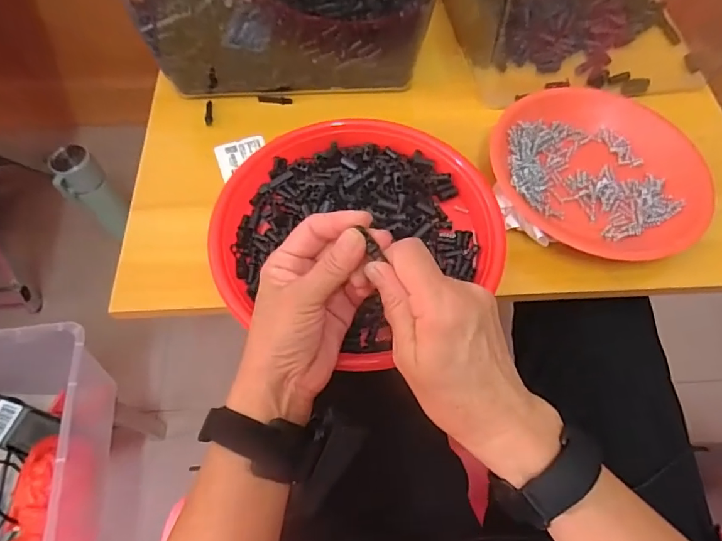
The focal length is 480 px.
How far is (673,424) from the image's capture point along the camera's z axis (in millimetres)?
426

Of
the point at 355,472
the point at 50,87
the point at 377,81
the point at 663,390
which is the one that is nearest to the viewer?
the point at 355,472

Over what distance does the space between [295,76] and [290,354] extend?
1.072ft

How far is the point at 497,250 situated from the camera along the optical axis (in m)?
0.396

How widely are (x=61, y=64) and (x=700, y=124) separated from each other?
4.193 ft

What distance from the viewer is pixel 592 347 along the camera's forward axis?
1.552 ft

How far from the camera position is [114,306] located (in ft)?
1.301

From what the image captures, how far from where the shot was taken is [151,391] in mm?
891

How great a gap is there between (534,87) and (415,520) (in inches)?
17.63

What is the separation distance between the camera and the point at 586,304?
485mm

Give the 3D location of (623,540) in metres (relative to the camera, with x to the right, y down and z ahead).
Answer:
(0.136, 0.140, 0.247)

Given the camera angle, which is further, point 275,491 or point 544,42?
point 544,42

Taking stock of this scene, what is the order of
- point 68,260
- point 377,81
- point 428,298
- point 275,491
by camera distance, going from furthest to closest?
point 68,260 → point 377,81 → point 275,491 → point 428,298

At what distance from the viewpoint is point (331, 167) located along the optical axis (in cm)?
45.2

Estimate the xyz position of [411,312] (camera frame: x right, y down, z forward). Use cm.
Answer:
(2.9, 2.4, 27.2)

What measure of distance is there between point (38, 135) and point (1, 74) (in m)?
0.167

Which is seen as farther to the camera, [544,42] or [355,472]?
[544,42]

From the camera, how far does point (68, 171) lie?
0.835 metres

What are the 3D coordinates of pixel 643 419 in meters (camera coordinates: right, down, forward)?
(0.257, 0.136, 0.434)

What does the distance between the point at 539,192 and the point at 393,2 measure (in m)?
0.216

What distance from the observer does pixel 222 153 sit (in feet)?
1.568

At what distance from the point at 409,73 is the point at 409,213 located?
0.172 metres
